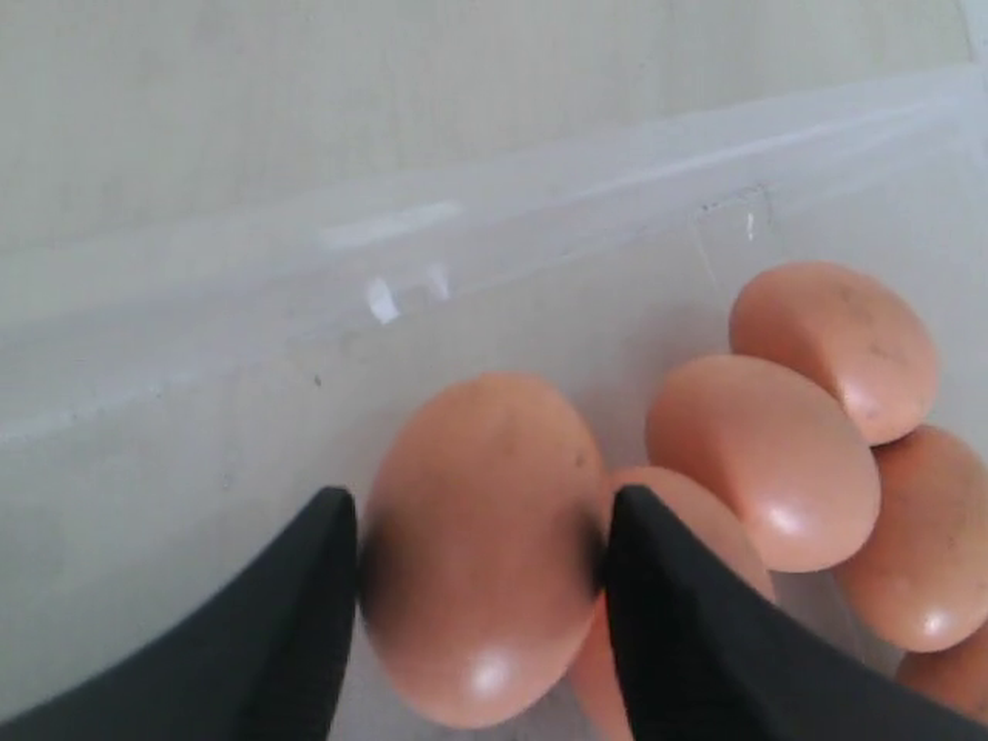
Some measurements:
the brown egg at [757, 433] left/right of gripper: right
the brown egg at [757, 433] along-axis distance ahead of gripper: 3.8 centimeters
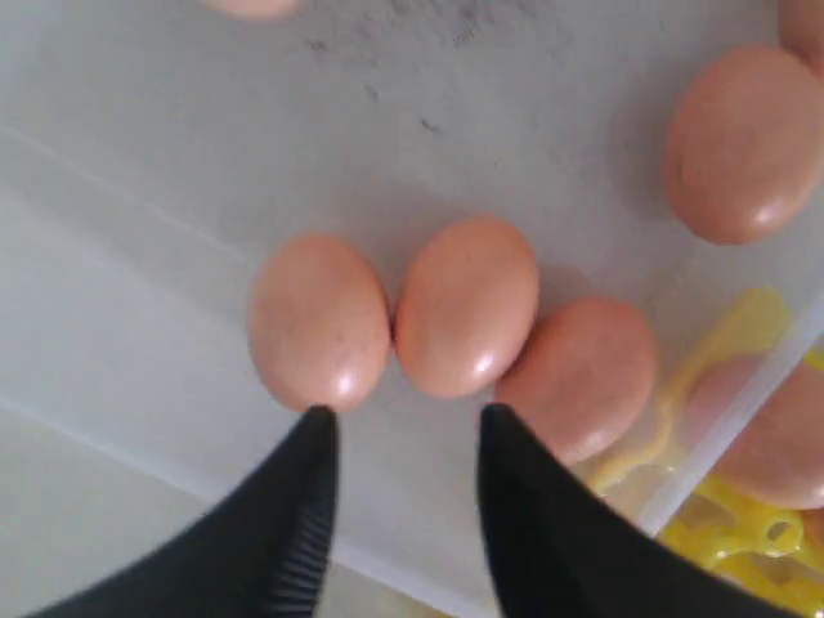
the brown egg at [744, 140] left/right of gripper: right
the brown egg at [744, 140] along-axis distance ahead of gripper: 7.1 centimeters
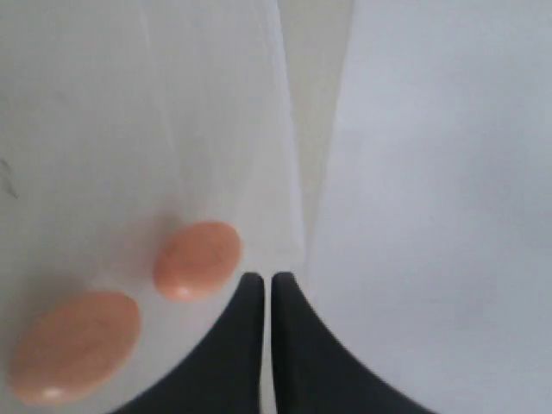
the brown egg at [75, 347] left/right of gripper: left
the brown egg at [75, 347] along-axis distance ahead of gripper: 3.8 centimeters
